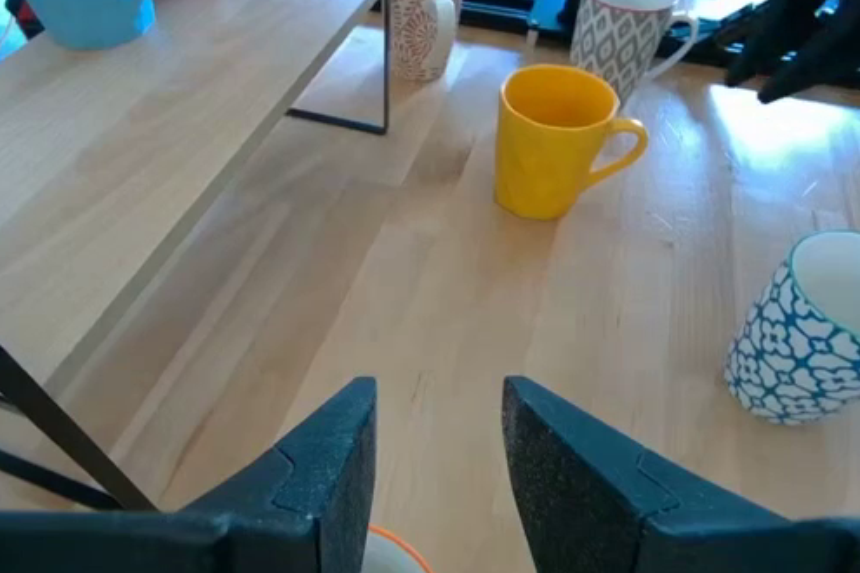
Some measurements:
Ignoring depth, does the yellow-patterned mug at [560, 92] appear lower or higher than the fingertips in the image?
higher
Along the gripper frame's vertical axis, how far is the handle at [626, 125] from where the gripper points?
up 34 mm
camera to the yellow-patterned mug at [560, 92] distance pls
457 mm
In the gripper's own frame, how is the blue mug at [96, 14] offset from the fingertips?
left 197 mm / up 105 mm / forward 301 mm
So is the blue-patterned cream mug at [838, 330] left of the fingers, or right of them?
right
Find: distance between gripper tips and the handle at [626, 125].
397 mm
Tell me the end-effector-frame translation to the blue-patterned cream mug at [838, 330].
right 222 mm / down 57 mm / forward 167 mm
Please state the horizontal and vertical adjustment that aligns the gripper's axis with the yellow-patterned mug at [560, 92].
right 131 mm / up 58 mm
